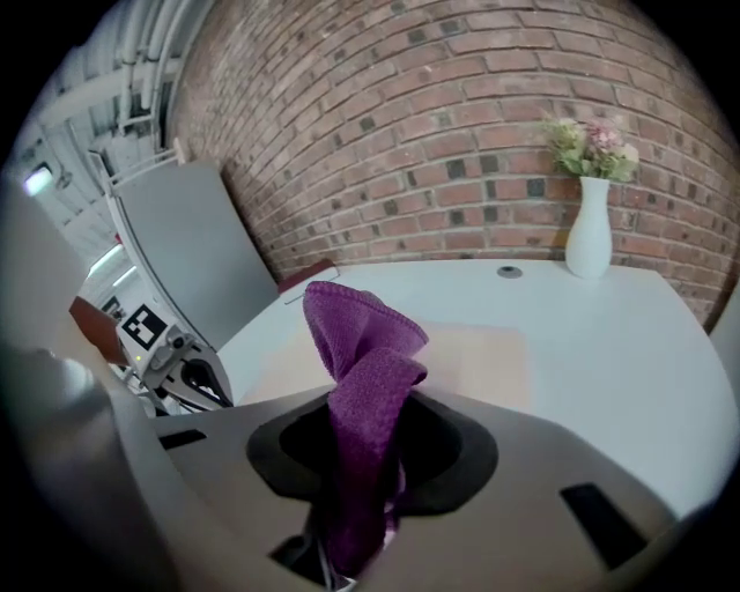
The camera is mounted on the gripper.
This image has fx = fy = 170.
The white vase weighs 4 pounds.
Could you estimate how far the spot at column 346, row 230 is from the camera in millimeters? -> 604 millimetres.
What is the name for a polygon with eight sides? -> An octagon
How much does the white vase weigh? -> 4 pounds
What's the depth of the cloth near column 361, row 383 in this frame in millimeters? -> 74 millimetres.
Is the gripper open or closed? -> Closed on something
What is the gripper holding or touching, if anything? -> It is holding a purple cloth.
If I drew a straight line from the board near column 486, row 360 to the cloth near column 361, row 383, how long would it be in millimeters? -> 224 millimetres.
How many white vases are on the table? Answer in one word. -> One
